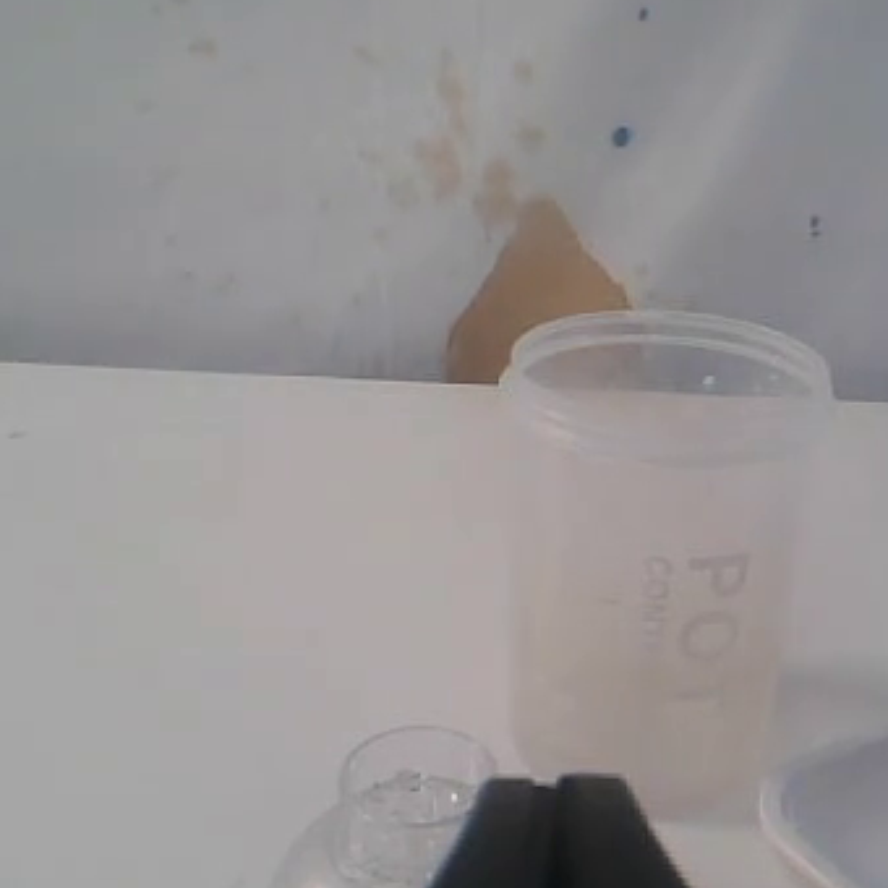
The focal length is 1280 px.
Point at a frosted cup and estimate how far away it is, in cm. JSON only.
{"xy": [667, 432], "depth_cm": 34.8}
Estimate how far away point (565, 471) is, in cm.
35.6
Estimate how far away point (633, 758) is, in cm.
39.8
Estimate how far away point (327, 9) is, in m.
0.631
